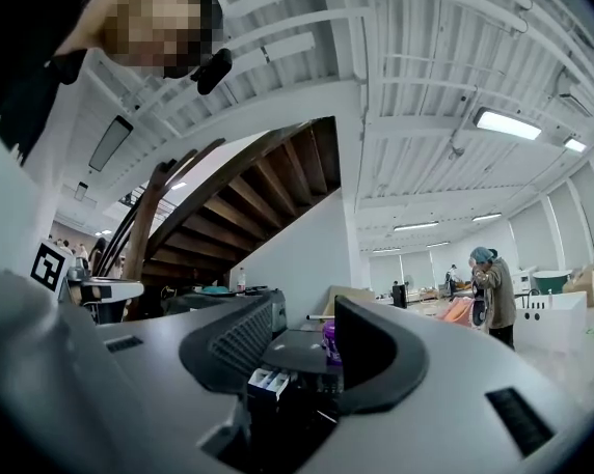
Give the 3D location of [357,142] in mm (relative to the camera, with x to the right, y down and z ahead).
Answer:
(561, -864, 1230)

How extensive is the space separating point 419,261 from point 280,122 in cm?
600.9

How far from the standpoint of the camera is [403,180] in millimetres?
2100

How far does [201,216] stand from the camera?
139.7 centimetres

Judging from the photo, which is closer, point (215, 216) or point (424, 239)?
point (215, 216)

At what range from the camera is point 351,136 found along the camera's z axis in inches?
45.75

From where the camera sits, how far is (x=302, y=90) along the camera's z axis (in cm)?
77.8

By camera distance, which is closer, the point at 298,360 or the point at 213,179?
the point at 298,360

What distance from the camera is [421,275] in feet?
15.066

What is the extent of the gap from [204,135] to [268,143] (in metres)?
0.634

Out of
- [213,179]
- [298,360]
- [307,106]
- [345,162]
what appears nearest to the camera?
[298,360]

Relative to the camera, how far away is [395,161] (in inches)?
67.37

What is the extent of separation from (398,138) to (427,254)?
4.976 m

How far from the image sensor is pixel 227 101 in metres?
1.023

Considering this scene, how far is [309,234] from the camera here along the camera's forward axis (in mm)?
2157

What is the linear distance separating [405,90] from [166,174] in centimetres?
244.4

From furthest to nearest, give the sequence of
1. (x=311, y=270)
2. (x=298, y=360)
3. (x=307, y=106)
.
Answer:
(x=311, y=270)
(x=307, y=106)
(x=298, y=360)

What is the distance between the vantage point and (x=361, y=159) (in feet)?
4.723

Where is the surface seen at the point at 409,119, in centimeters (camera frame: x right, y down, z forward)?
(106.4, -108.1, 103.0)

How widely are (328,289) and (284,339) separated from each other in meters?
1.180

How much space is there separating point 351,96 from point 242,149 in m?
0.927

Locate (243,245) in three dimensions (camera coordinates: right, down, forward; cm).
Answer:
(-71.8, 11.8, 205.5)
